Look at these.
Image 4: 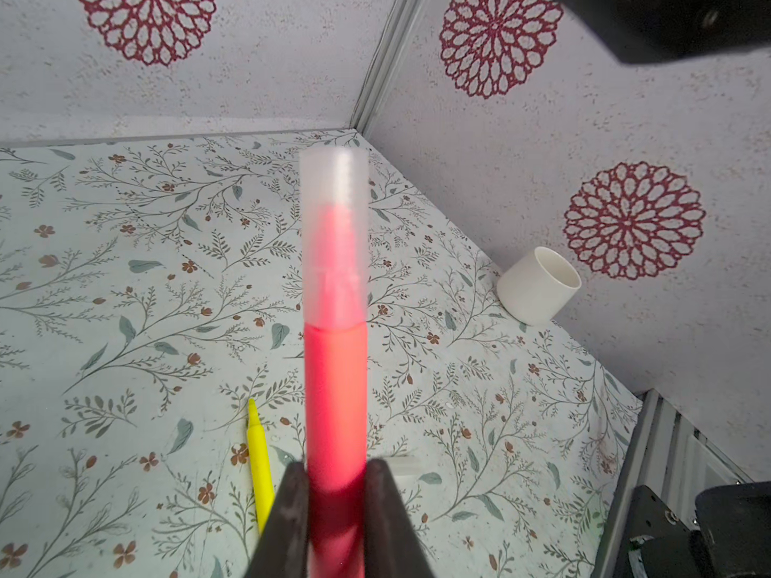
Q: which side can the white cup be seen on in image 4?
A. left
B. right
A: B
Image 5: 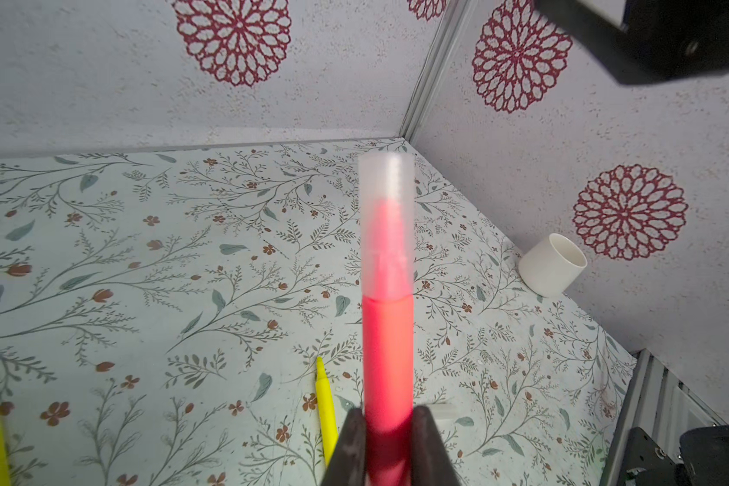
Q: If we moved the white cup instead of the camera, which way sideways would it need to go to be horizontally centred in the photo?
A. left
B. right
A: A
